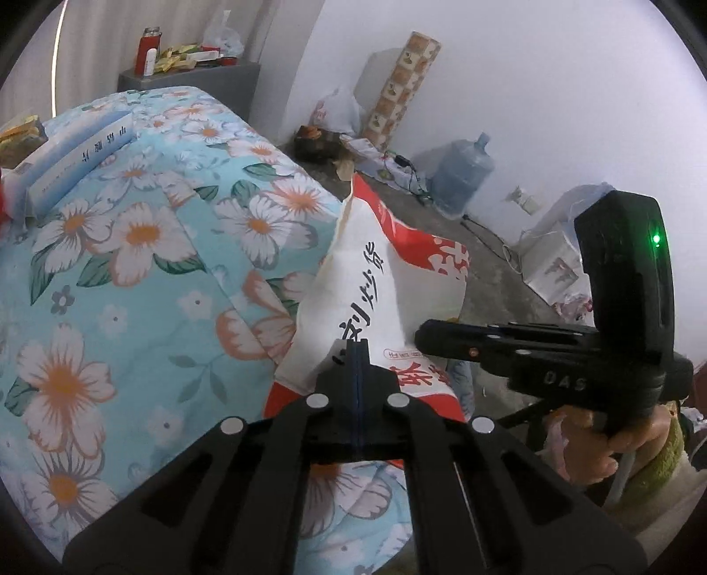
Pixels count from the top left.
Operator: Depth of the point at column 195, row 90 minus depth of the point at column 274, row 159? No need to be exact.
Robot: 0.07 m
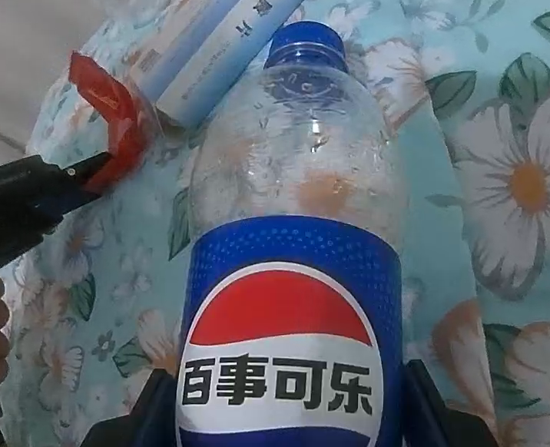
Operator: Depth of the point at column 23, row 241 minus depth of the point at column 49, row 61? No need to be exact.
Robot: -0.98 m
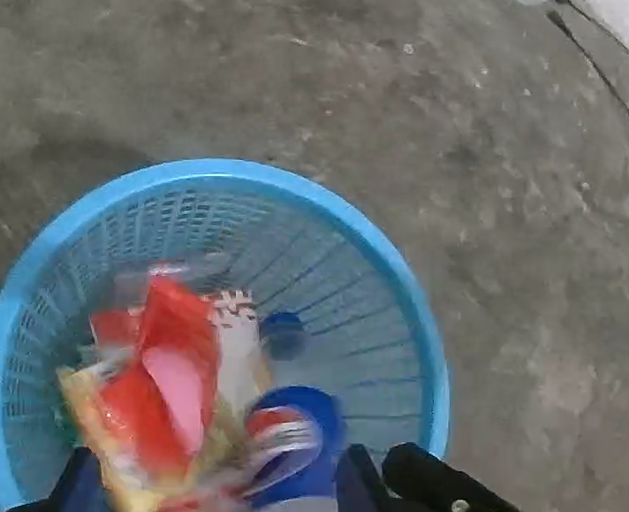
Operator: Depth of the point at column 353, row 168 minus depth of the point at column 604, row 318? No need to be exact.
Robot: -0.13 m
